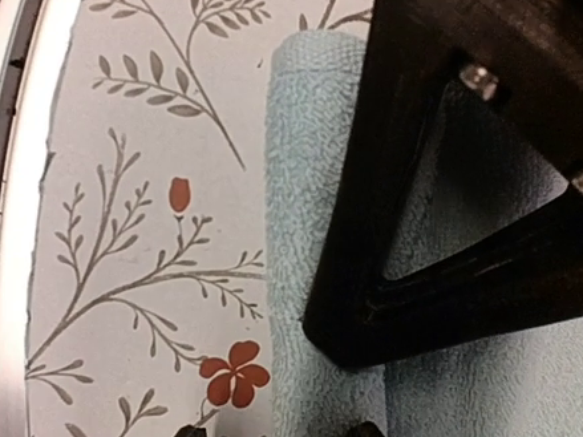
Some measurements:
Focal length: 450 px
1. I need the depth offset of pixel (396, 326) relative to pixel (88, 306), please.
-2.6 centimetres
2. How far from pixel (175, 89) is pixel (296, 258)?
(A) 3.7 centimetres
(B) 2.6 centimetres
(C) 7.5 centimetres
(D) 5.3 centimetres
D
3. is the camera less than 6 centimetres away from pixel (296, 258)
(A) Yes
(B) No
B
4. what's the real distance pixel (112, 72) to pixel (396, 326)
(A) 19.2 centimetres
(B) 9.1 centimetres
B
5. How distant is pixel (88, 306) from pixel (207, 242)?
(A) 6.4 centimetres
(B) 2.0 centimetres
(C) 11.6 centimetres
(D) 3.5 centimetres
D
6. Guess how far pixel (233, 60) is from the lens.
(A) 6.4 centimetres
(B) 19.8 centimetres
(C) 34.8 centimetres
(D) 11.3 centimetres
D
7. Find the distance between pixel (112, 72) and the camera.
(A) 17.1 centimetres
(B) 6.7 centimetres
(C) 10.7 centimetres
C
